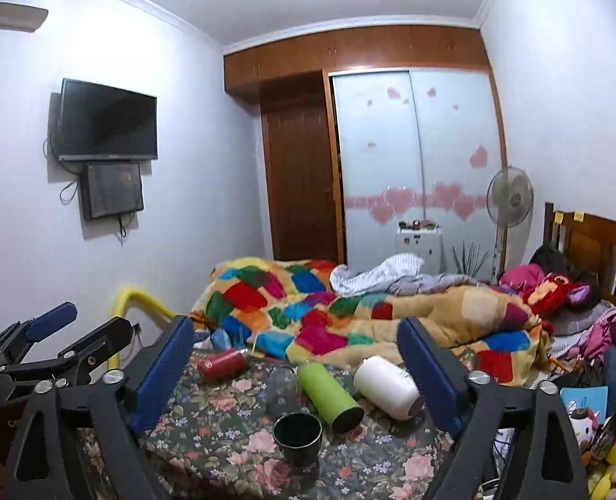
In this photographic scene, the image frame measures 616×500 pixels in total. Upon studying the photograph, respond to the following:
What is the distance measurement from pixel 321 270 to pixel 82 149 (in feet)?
4.419

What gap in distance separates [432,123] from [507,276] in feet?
4.516

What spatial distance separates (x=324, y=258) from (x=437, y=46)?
8.147ft

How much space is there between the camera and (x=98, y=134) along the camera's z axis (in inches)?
39.90

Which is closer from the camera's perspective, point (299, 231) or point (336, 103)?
point (336, 103)

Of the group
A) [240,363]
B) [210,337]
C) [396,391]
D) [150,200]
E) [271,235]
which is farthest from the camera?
[271,235]

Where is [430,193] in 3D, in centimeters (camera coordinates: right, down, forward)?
(100.5, -46.0, 208.4)

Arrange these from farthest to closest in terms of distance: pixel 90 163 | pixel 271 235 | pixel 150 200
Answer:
pixel 271 235, pixel 150 200, pixel 90 163

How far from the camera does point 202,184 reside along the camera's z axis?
6.783 feet

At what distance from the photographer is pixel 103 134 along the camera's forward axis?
1048mm

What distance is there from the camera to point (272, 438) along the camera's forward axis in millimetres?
404

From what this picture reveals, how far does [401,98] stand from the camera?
77.20 inches

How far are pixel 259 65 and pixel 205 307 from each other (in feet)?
7.361

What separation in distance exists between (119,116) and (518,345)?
2.005 m

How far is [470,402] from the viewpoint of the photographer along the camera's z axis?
75 mm

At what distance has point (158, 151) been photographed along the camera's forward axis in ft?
5.101

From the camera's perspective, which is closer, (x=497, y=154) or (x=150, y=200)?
(x=150, y=200)

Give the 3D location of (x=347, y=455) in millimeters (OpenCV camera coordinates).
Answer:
(69, 335, 356)

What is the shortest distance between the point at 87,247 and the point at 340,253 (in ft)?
6.306

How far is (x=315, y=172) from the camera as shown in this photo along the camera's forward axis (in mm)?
2886

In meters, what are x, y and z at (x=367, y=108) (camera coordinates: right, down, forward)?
(0.511, -1.177, 2.069)

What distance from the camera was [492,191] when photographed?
1486mm

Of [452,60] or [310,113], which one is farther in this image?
[310,113]
